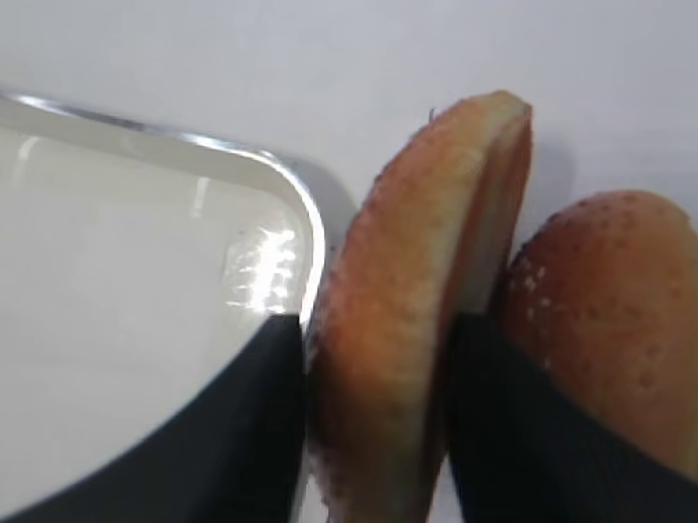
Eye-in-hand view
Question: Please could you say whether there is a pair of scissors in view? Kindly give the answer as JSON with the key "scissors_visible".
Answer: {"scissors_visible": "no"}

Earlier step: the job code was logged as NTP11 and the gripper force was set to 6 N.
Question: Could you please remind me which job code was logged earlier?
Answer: The job code logged earlier was NTP11.

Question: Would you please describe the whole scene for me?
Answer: A long, orange-brown item that looks like bread sits near the dark, blurry gripper fingers at the bottom of the view. A shiny white tray with a rounded corner is on the left, and another rounded brown item is on the right. They all rest on a pale, plain surface.

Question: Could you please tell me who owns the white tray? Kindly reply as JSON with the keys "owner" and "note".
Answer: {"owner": null, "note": "The photo can't show who owns the tray."}

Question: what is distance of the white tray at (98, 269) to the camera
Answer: 22.8 cm, roughly.

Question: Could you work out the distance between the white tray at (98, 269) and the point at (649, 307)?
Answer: Estimated: 17.5 cm.

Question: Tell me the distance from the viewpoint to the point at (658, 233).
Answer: Its depth is about 12.6 cm.

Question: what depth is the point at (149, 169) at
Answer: 22.5 cm from the camera.

